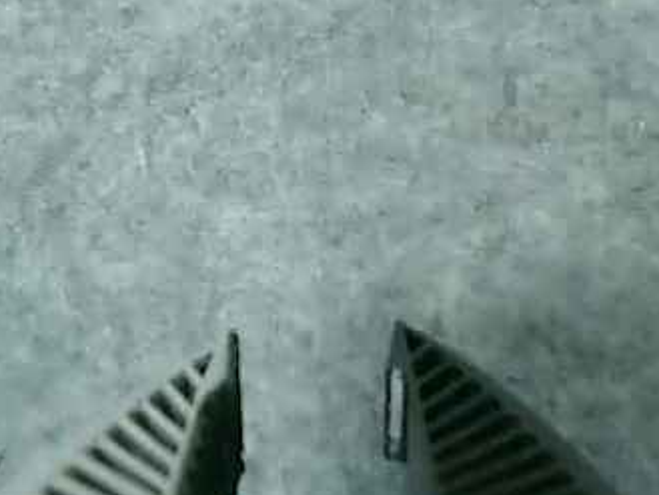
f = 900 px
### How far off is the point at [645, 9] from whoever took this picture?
About 200 mm.

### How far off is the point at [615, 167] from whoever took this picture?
About 186 mm.

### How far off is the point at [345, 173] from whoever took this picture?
About 196 mm.

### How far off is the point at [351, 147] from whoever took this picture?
About 198 mm.

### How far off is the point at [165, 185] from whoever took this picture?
About 202 mm.

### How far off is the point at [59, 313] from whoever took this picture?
About 193 mm.

